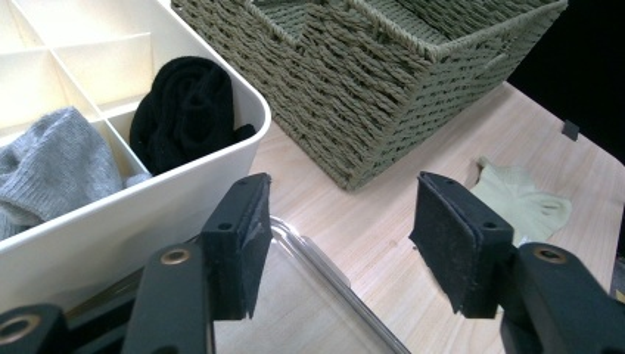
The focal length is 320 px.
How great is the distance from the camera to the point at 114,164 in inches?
5.70

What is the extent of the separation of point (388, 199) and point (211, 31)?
21.0 centimetres

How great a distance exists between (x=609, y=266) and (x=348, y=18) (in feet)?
1.047

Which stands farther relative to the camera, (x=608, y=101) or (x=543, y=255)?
(x=608, y=101)

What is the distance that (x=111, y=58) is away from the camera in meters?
0.204

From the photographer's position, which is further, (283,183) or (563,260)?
(283,183)

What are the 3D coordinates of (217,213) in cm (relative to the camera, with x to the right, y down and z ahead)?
(-2.4, 0.9, 8.0)

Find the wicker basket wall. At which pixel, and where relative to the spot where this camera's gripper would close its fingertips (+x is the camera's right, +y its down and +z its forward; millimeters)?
(383, 81), offset (31, -62, 70)

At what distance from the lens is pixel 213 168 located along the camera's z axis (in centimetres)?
13.6

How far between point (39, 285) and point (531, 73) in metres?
0.660

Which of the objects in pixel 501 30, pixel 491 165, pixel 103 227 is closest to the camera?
pixel 103 227

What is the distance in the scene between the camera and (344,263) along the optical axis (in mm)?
207

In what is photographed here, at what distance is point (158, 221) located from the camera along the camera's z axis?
0.457ft

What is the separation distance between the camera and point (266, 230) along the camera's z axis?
9.8 centimetres

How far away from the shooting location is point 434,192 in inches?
3.52

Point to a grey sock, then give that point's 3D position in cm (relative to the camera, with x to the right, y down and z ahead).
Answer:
(59, 161), at (-9.8, -0.6, 12.3)

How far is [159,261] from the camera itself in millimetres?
68

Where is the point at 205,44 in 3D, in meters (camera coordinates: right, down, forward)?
(-0.060, -0.073, 0.176)

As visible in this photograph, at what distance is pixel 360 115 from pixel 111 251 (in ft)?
0.502

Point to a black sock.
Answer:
(187, 111)
